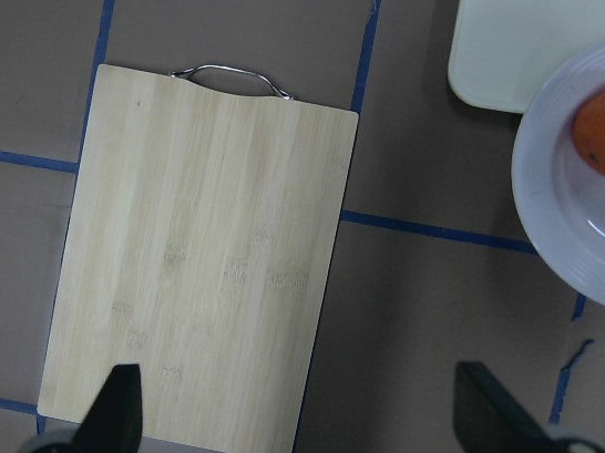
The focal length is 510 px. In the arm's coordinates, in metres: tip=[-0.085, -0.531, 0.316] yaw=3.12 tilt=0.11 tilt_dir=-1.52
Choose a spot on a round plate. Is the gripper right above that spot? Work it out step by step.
Round plate: at (559, 193)
Where the gripper would land: (273, 252)
Gap right in the picture ≈ 0.247 m
Gap up in the picture ≈ 0.049 m
Picture right, in the arm's axes = (cos(yaw), sin(yaw)) = (cos(3.12), sin(3.12)) = (-1.000, 0.022)
Picture up, in the arm's axes = (-sin(yaw), cos(yaw)) = (-0.022, -1.000)
Move = gap right · picture right + gap up · picture up = 0.247 · (-1.000, 0.022) + 0.049 · (-0.022, -1.000) = (-0.248, -0.044) m
Goal = tip + move = (-0.085, -0.531) + (-0.248, -0.044) = (-0.333, -0.575) m
Distance to move = √((-0.248)² + (-0.044)²) = 0.252 m
Lined up (within 0.02 m)? 0.252 ≥ 0.02, so no
